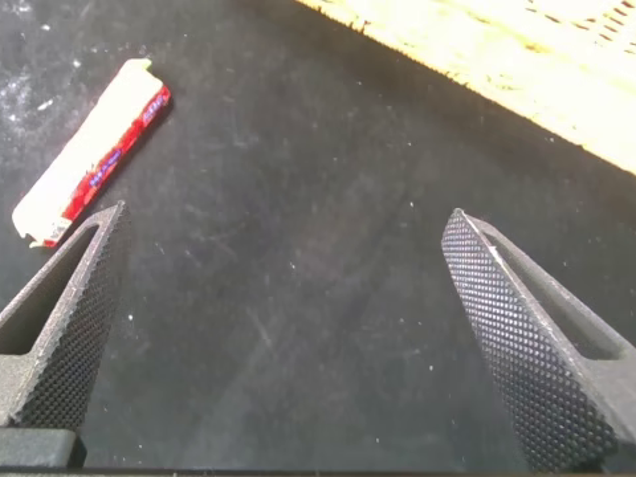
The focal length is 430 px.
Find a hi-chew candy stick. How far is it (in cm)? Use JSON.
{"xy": [135, 97], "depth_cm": 26.5}
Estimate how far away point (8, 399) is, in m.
0.070
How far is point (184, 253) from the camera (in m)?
0.268
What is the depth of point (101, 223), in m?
0.115
